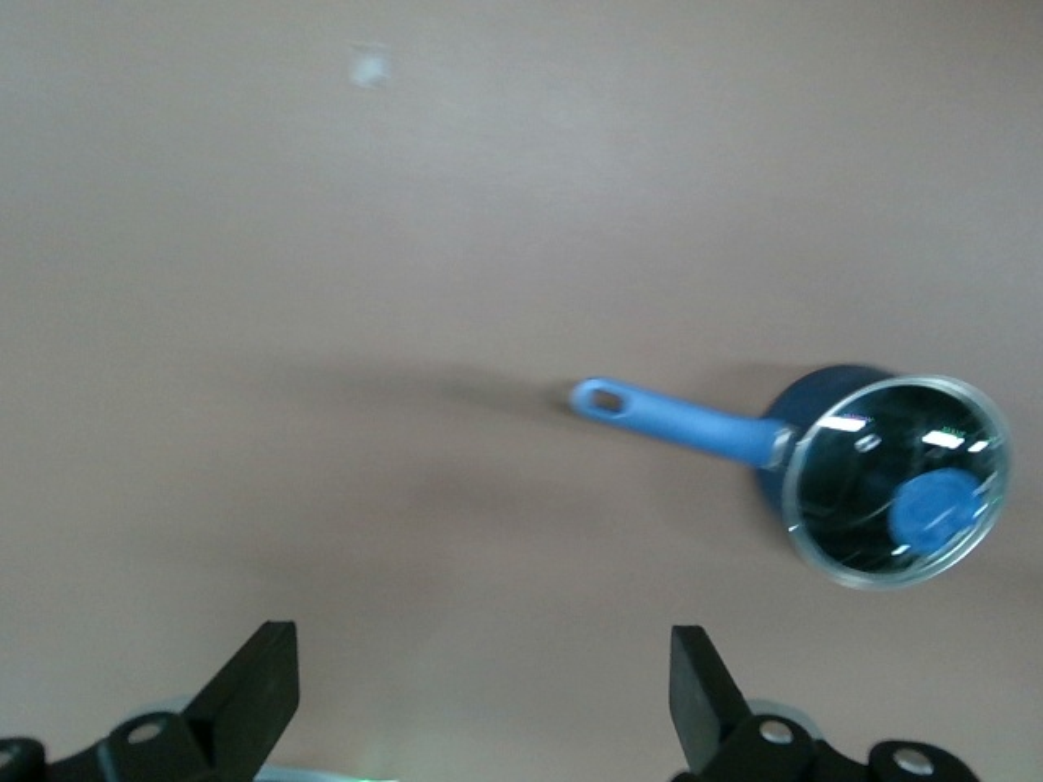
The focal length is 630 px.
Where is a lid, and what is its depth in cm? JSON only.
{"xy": [897, 476], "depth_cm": 46.9}
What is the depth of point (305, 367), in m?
0.520
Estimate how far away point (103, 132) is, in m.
0.470
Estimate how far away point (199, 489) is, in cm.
54.2
